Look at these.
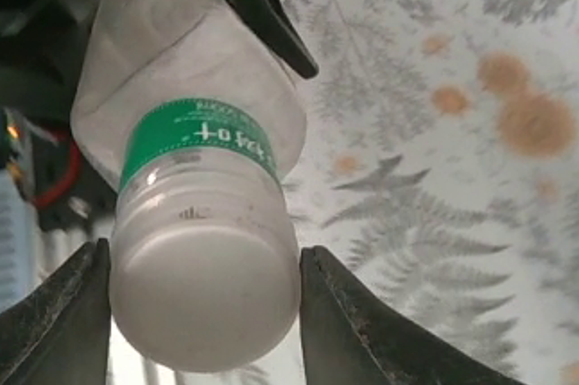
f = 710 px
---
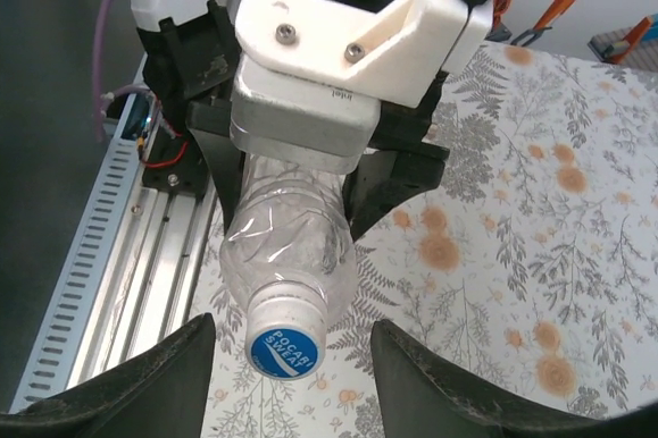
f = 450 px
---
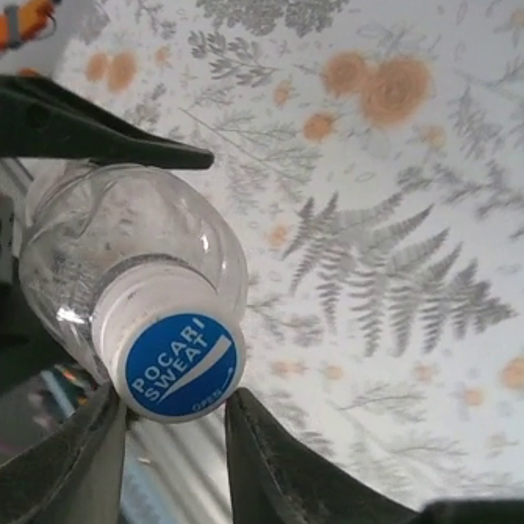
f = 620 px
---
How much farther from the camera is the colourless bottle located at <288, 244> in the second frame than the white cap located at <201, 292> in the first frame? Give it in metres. 0.047 meters
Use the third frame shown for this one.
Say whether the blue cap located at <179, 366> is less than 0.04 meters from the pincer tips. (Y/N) Y
